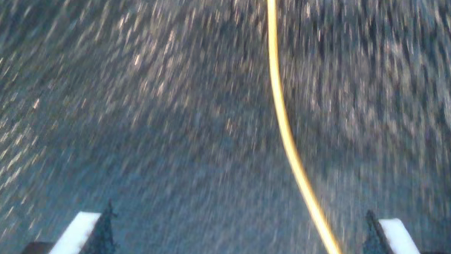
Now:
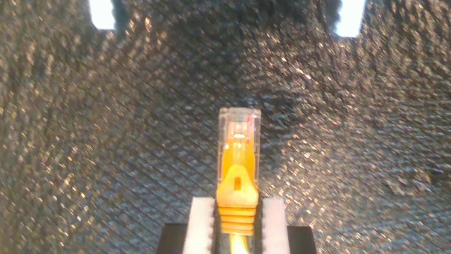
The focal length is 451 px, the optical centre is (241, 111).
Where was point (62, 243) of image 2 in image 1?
out of view
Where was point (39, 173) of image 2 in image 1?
out of view
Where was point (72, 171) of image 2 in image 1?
out of view
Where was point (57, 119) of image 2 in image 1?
out of view
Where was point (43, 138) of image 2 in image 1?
out of view
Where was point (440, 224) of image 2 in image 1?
out of view
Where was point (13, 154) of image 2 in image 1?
out of view
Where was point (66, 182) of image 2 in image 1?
out of view
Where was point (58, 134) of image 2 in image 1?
out of view
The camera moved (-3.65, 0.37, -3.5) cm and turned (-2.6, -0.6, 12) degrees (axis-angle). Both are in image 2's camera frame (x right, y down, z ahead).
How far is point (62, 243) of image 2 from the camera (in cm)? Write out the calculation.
Match in image 1: out of view, so can't triangulate
Depth by eye ≈ 38.0 cm
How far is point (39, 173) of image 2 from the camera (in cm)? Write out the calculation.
Match in image 1: out of view, so can't triangulate
Depth by eye ≈ 38.0 cm
